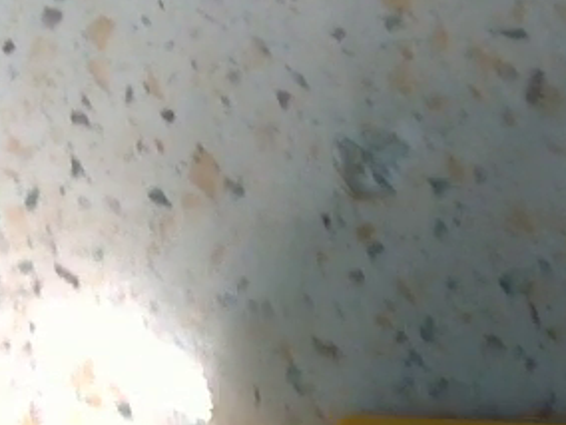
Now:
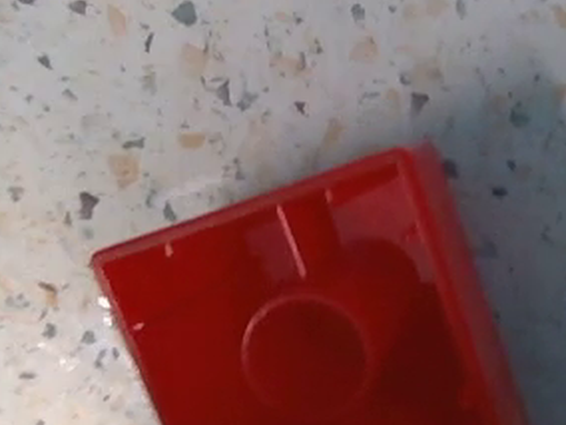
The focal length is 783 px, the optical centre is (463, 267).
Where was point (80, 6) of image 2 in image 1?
out of view
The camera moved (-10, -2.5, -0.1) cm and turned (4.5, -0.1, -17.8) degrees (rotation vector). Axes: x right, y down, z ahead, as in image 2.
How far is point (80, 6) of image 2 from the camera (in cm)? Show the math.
In image 1: out of view, so can't triangulate
Depth by eye ≈ 9.1 cm
